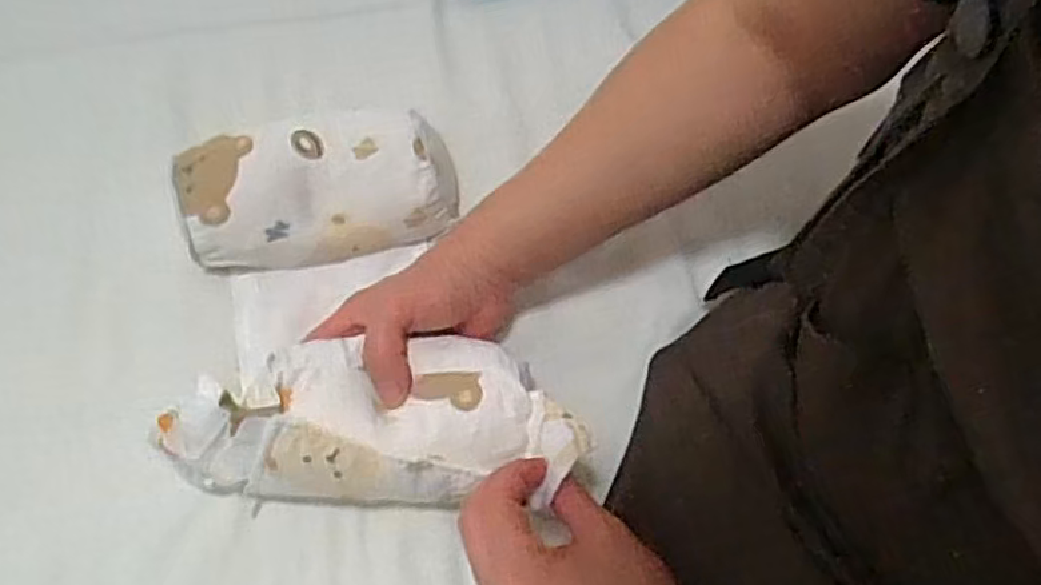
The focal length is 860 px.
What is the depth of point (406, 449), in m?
0.403
